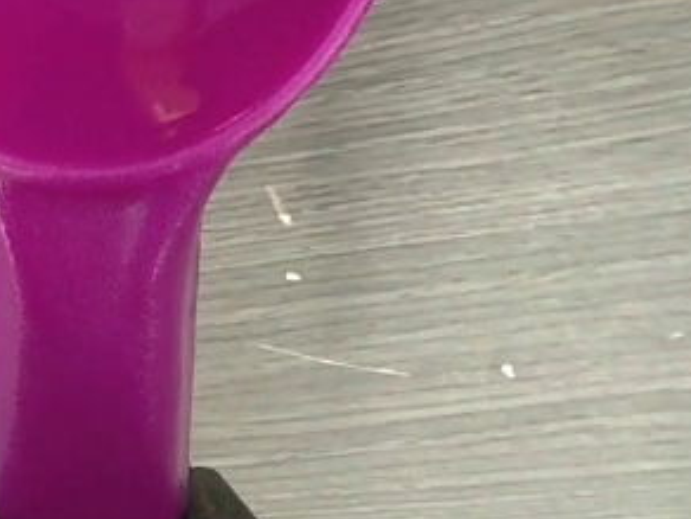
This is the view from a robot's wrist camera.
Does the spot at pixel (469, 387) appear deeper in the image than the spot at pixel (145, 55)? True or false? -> true
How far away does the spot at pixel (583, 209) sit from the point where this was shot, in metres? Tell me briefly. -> I'd estimate 0.249 m.
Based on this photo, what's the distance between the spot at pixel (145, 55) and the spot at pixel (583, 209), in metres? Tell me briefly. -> Straight line: 0.164 m.
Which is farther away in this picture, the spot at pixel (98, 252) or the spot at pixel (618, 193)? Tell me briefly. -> That would be the spot at pixel (618, 193).
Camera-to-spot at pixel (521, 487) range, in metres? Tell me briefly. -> Depth: 0.265 m.
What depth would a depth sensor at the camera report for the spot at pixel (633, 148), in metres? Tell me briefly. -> Around 0.245 m.
